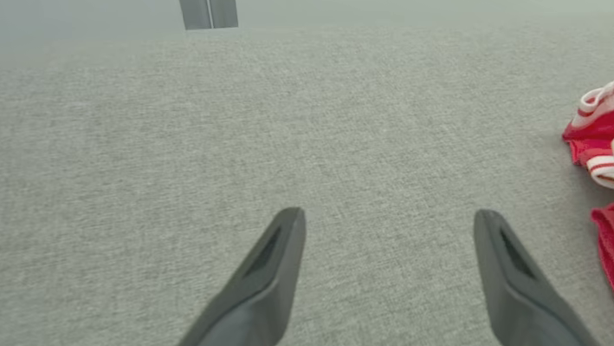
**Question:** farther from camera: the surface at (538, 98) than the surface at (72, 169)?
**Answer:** Yes

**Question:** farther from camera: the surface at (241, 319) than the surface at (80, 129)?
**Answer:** No

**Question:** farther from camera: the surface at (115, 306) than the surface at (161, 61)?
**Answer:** No

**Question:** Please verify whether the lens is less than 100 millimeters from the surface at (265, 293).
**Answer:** Yes

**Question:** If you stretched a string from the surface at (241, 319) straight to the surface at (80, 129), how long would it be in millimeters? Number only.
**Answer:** 185

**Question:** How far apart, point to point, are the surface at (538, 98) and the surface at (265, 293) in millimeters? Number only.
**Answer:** 239

